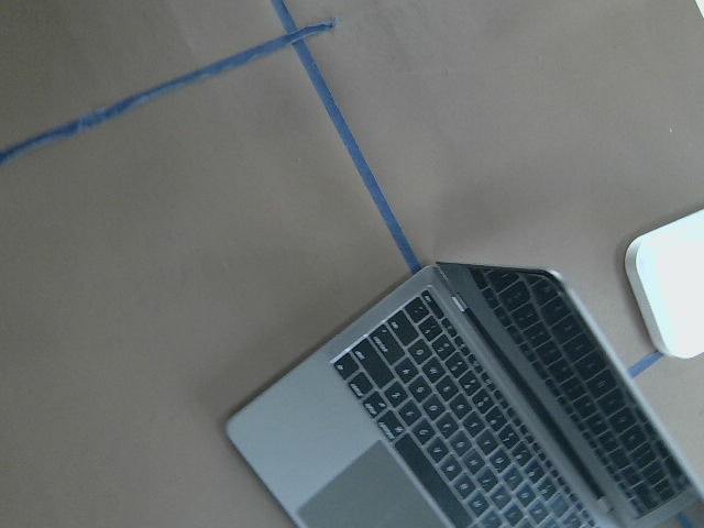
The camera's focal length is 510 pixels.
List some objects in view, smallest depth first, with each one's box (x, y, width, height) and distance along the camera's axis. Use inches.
silver laptop: [227, 264, 469, 264]; 17.0 in
white plastic box: [626, 210, 78, 148]; 18.8 in
blue tape: [628, 351, 35, 27]; 18.8 in

